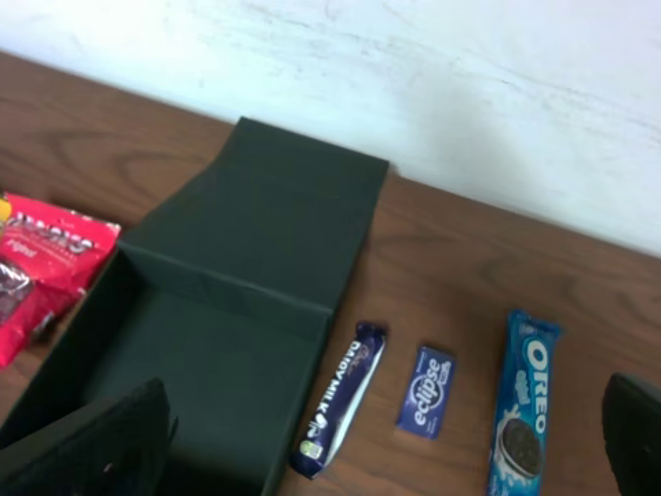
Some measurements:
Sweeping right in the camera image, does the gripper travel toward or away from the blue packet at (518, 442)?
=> Toward.
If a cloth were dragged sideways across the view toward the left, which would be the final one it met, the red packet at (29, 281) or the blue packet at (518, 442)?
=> The red packet.
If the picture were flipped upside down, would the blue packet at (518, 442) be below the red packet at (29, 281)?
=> No.
